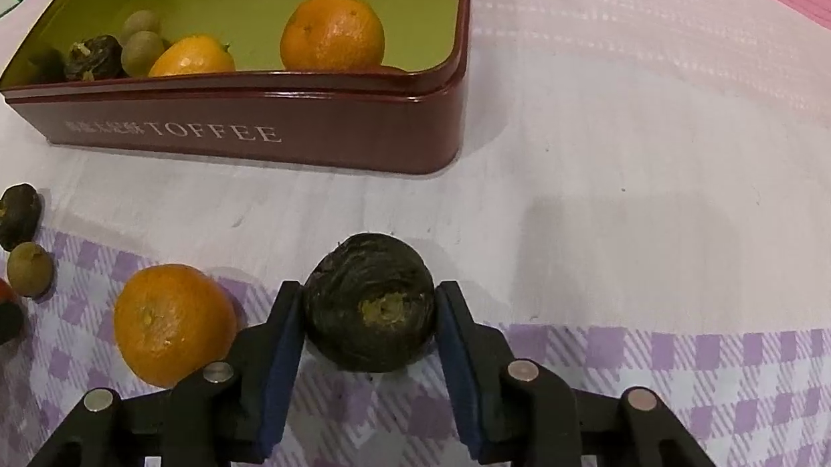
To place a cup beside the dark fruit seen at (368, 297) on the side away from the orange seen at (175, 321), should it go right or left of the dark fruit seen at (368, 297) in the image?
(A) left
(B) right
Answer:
(B)
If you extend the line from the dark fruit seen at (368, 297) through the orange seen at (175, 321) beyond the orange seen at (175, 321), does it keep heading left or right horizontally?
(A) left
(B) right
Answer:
(A)
